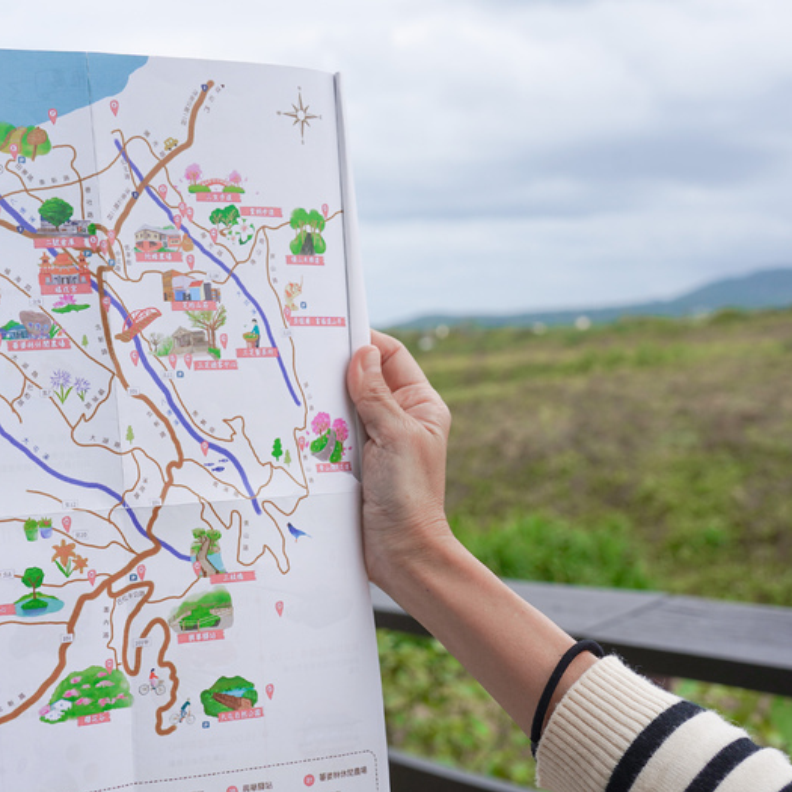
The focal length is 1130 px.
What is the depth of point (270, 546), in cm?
53.3
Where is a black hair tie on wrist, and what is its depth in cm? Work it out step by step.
Pixel: (552, 687)
Opposite edges: (530, 755), (586, 638)
Size in the image = √((586 - 530)² + (755 - 638)²) = 130 px
True size ≈ 5.8 cm
Depth = focal length · true size / size in the image = 1130 · 5.8 / 130 = 50.4 cm
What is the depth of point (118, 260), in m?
0.518
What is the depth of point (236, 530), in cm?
52.8
